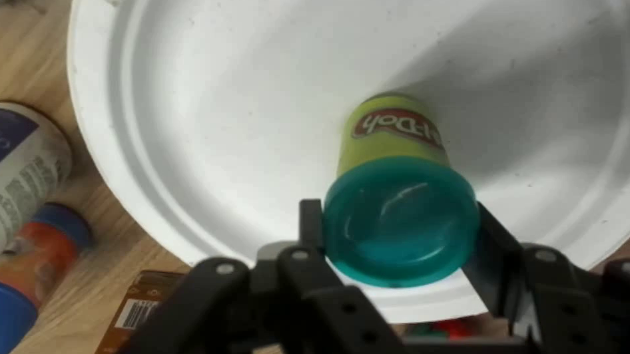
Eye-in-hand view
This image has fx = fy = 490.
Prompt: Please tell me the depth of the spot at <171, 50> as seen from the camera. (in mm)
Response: 175

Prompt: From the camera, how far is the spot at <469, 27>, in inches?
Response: 6.5

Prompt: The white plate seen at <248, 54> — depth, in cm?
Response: 17.8

